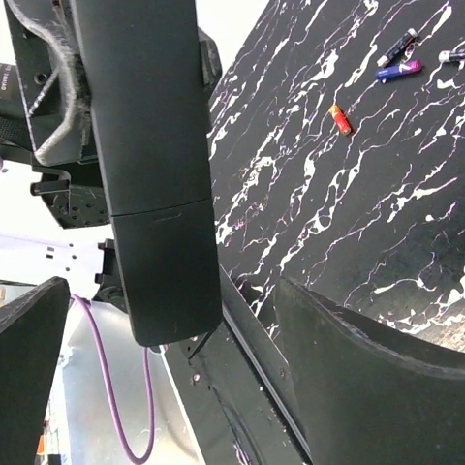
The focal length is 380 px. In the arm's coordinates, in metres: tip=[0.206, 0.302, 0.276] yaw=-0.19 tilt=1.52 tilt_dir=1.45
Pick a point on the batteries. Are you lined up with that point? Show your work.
Batteries: pixel (396, 68)
Spot straight below the gripper: (172, 286)
Offset right in the picture ~ 0.070 m
Offset up in the picture ~ 0.294 m
Picture right, in the arm's axes = (cos(yaw), sin(yaw)) = (cos(-0.19), sin(-0.19)) = (0.982, -0.189)
Picture up, in the arm's axes = (-sin(yaw), cos(yaw)) = (0.189, 0.982)
Move = offset right * picture right + offset up * picture up = 0.070 * (0.982, -0.189) + 0.294 * (0.189, 0.982) = (0.124, 0.275) m
Goal = tip + move = (0.206, 0.302) + (0.124, 0.275) = (0.330, 0.577) m
Length of the move = sqrt(0.124**2 + 0.275**2) = 0.302 m
Lined up (within 0.02 m)? 0.302 >= 0.02, so no
